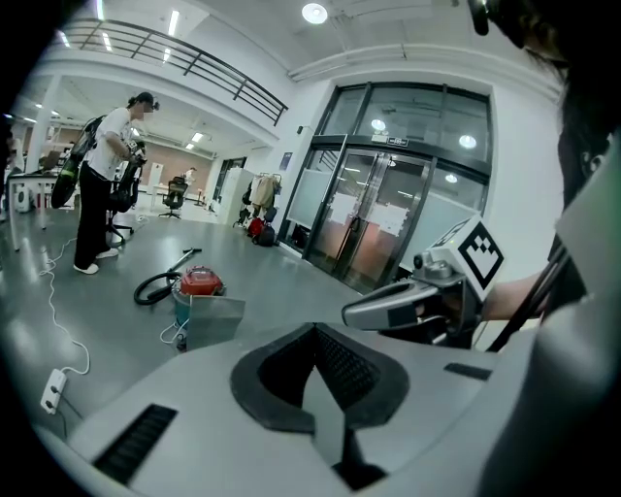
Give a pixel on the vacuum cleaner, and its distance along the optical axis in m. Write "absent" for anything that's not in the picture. (x=200, y=282), 0.6 m
